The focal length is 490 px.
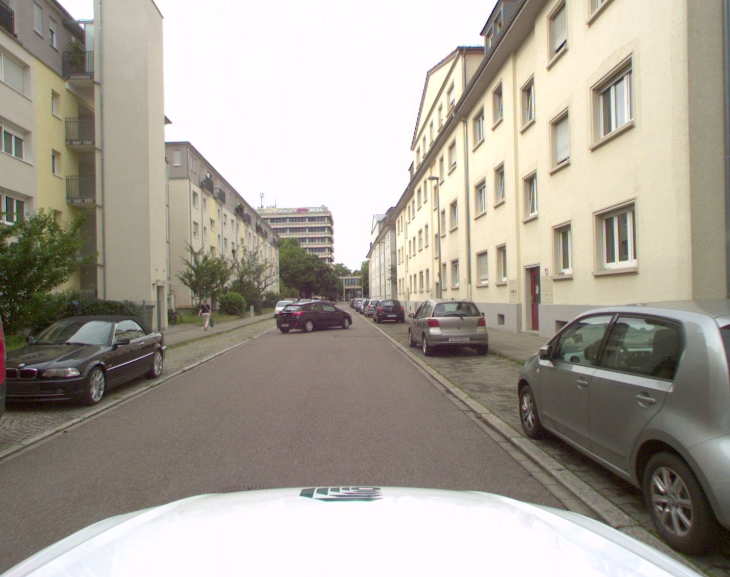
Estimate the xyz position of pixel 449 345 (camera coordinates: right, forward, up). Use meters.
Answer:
(2.19, 13.26, -1.50)

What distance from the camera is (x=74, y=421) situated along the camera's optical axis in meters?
6.66

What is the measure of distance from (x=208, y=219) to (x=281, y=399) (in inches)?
1757

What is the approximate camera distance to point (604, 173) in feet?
39.8

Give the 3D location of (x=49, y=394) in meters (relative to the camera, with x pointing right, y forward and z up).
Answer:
(-4.76, 7.09, -1.56)

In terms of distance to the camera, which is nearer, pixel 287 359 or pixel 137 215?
pixel 287 359

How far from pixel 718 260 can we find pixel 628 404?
745 cm

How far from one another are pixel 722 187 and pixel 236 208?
58.1 meters

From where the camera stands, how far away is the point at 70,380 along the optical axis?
23.8 feet

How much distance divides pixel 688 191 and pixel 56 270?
15649 millimetres

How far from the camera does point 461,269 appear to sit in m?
25.2

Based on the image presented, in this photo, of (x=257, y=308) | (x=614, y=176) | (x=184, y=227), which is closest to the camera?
(x=614, y=176)

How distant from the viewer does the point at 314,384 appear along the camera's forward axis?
8.76m

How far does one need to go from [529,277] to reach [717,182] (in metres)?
8.46

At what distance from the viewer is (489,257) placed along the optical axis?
69.5 ft

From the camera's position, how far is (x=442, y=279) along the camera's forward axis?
29.7 metres

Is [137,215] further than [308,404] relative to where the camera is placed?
Yes

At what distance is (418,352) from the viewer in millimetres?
13832

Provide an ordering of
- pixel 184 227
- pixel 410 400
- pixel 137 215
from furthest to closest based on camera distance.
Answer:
pixel 184 227 > pixel 137 215 > pixel 410 400

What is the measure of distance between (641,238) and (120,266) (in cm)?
2125

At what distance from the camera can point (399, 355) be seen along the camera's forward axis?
43.4 feet

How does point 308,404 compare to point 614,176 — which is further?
point 614,176

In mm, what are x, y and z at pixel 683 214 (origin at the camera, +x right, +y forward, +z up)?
(5757, 9471, 1326)
